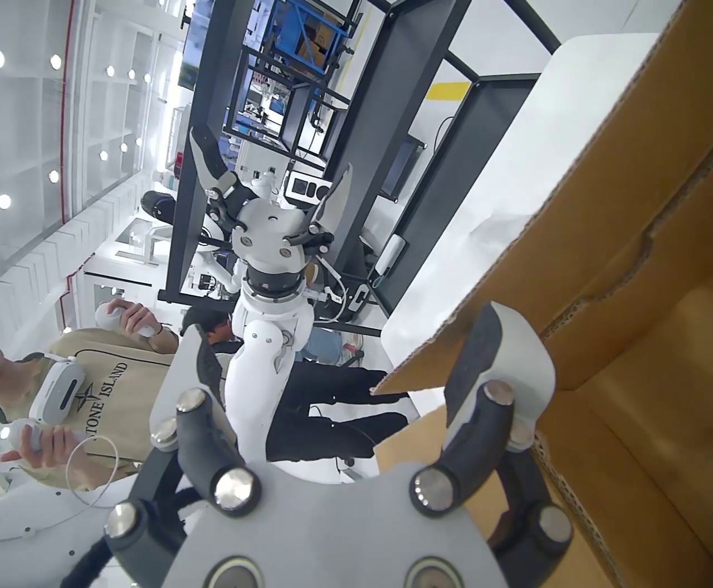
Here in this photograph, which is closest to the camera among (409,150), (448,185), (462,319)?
(462,319)

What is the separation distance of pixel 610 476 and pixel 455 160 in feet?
2.81

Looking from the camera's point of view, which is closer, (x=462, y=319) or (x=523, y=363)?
(x=523, y=363)

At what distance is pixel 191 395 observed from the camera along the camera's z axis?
7.9 cm

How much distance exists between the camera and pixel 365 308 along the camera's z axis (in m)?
1.68

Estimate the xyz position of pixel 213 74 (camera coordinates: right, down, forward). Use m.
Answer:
(-0.210, -0.346, 0.390)

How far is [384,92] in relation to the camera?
583 mm

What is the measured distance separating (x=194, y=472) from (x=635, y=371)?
1.176 feet

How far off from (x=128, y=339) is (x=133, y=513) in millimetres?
890

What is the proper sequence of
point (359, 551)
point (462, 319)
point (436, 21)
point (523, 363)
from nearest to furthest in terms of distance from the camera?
point (359, 551), point (523, 363), point (462, 319), point (436, 21)

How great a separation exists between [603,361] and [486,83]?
0.87 meters

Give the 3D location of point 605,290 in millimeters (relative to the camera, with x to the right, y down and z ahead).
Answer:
(163, -5, 163)

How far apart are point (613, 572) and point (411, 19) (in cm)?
85.3

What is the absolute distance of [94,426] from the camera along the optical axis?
0.64 m

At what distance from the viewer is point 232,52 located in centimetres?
45.8

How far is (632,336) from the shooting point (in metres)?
0.23

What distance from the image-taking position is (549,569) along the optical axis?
0.183 feet

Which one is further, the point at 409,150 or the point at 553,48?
the point at 409,150

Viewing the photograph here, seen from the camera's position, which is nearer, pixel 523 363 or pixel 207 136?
pixel 523 363

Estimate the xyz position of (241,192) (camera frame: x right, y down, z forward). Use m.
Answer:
(-0.099, -0.096, 0.242)

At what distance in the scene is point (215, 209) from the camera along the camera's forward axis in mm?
235

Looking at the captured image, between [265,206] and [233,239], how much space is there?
0.04m

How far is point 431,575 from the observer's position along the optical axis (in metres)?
0.05
